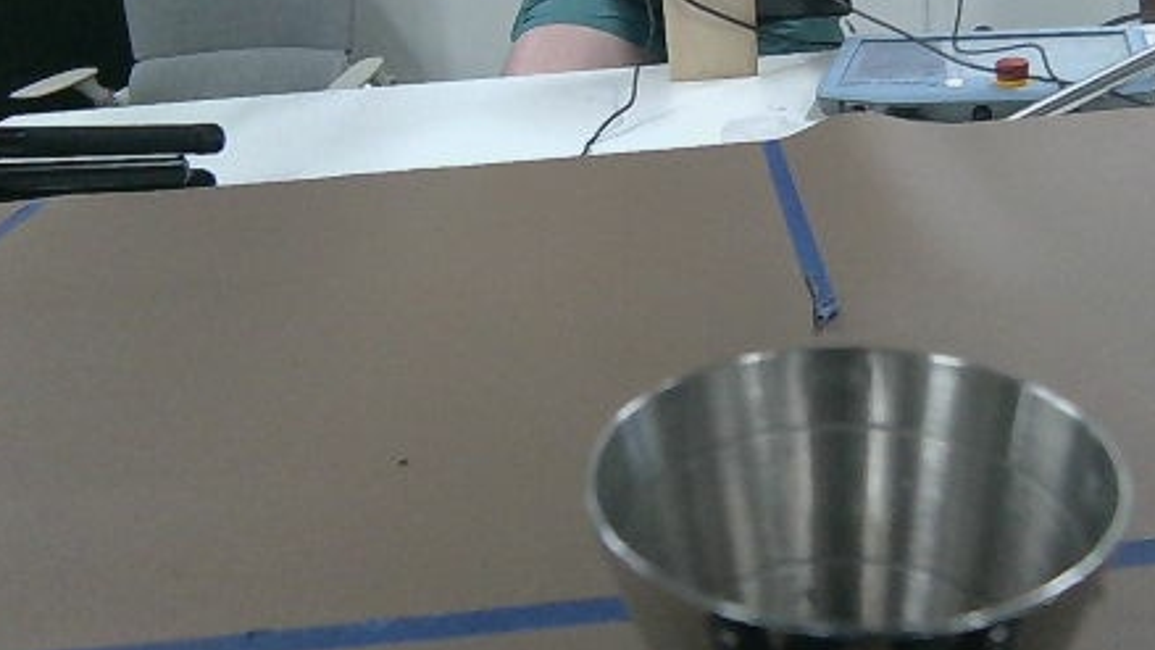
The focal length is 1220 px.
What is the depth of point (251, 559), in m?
0.34
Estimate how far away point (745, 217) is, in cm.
57.8
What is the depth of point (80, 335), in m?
0.50
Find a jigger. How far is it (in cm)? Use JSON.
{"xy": [859, 540], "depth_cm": 22.6}
